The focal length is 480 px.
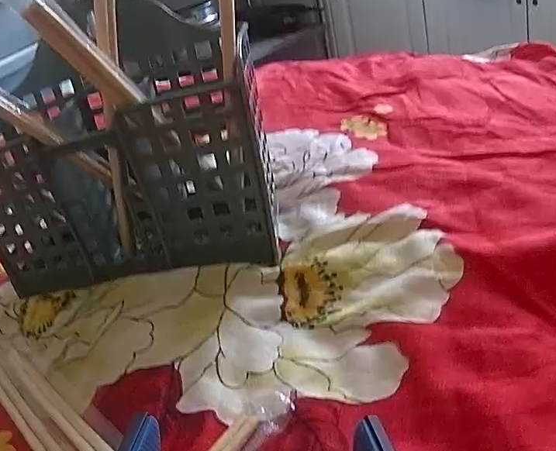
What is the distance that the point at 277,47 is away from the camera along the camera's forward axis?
1.670 m

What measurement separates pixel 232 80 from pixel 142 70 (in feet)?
0.307

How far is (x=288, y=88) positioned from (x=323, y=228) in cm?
28.7

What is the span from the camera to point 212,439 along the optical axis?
169 mm

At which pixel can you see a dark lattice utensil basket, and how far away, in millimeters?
(137, 187), 239 millimeters

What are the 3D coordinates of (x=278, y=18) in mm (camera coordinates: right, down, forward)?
(7, -829, 1769)

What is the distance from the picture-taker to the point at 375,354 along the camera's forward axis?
0.193 m

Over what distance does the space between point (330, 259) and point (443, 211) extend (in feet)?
0.252

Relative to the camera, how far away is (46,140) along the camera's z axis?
222 mm

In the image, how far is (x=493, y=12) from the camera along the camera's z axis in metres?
1.570

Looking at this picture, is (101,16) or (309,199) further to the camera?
(309,199)

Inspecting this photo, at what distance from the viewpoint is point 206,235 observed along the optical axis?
0.254 meters

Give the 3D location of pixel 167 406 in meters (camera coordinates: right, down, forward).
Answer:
(-0.046, 0.075, 0.185)

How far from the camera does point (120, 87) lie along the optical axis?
8.09 inches

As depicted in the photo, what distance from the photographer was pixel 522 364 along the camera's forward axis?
0.171 meters

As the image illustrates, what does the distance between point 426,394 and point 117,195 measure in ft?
0.593

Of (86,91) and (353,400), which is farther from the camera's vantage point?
(86,91)

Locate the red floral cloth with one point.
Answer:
[533,280]

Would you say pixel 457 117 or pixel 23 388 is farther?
pixel 457 117
